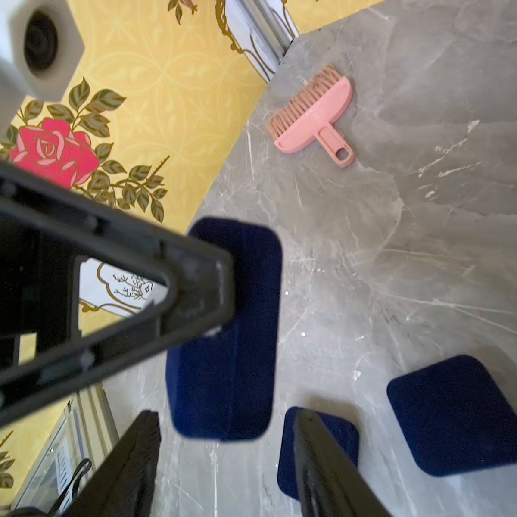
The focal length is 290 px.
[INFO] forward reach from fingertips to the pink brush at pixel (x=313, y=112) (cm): 40
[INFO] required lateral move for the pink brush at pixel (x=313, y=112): right
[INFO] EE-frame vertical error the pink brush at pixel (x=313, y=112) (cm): up by 8
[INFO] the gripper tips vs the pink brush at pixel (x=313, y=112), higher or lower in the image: lower
